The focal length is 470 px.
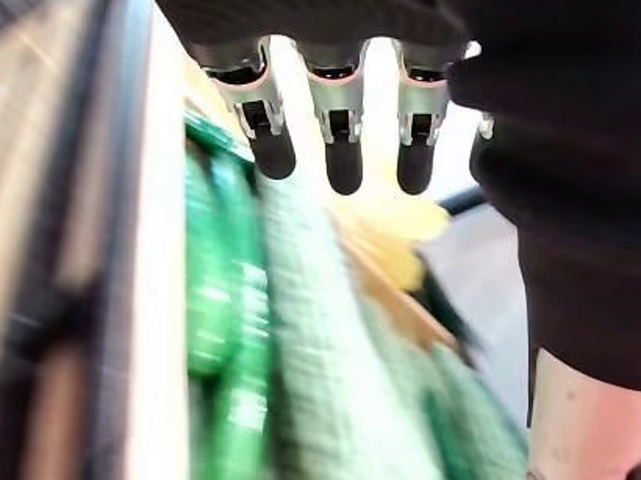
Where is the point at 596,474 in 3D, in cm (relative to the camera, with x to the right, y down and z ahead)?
(5.1, 4.3, 7.7)

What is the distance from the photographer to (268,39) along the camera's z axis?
0.136 metres

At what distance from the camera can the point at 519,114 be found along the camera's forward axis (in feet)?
0.194

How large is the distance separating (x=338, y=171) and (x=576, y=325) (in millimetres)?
130

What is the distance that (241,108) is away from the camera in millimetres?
153

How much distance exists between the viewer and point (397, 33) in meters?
0.090

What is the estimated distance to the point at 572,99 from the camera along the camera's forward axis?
0.175 feet

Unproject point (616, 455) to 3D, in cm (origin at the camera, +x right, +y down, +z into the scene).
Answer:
(5.2, 3.8, 7.3)

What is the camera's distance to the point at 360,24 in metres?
0.089

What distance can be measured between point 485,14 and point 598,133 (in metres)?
0.020

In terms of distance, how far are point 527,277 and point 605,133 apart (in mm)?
30

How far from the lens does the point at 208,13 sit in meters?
0.095

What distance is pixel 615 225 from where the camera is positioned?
56mm

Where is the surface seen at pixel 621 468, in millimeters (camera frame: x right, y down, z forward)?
(54, 41, 74)

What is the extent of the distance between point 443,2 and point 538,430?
0.078 meters

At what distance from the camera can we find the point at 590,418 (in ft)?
0.242
